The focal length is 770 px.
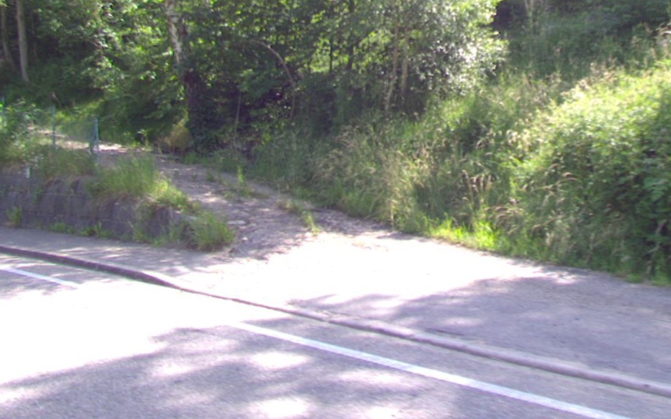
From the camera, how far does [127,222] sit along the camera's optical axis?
41.4 feet

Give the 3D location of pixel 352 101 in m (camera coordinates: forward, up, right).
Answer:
(15.58, 2.14, 0.36)

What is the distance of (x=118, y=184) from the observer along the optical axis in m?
13.1

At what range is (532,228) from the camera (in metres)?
10.0

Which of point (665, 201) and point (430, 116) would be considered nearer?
point (665, 201)

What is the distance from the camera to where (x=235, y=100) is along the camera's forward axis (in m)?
21.0

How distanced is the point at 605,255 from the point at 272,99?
38.9 ft

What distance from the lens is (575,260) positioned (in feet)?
29.1

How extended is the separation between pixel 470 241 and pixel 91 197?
22.1 feet

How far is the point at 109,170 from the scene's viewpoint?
533 inches

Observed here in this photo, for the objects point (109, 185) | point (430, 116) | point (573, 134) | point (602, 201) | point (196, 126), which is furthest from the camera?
point (196, 126)

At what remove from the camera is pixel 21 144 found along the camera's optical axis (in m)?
15.8

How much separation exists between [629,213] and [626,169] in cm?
55

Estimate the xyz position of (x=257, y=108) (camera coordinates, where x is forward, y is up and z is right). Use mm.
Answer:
(18823, 2410, -1882)

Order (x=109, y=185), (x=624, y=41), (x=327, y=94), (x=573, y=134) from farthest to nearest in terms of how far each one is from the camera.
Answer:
(x=327, y=94) → (x=624, y=41) → (x=109, y=185) → (x=573, y=134)

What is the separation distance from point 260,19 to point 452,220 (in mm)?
9150

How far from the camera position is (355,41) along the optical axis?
629 inches

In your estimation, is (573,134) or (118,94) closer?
(573,134)

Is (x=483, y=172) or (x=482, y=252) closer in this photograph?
(x=482, y=252)

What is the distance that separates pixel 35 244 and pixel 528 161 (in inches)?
305

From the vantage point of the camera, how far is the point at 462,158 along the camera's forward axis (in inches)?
487

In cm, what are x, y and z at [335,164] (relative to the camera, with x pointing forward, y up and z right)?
(1414, 80, 2)

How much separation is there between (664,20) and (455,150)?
6.91 m
